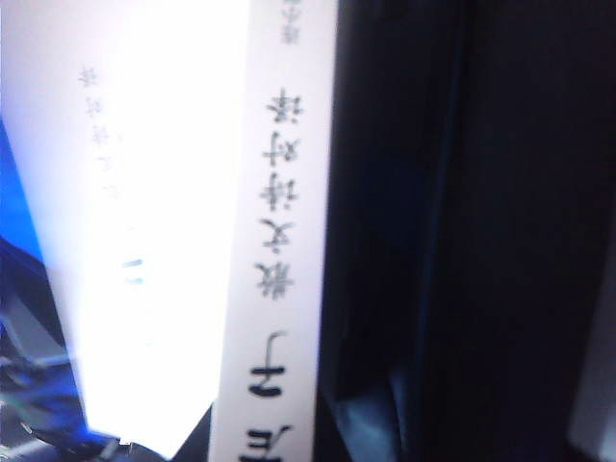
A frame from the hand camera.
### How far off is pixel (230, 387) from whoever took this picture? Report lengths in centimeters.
About 7.5 centimeters from the camera.

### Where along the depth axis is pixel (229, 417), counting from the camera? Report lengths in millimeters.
Depth: 75 millimeters.

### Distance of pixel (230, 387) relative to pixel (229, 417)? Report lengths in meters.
They're about 0.005 meters apart.

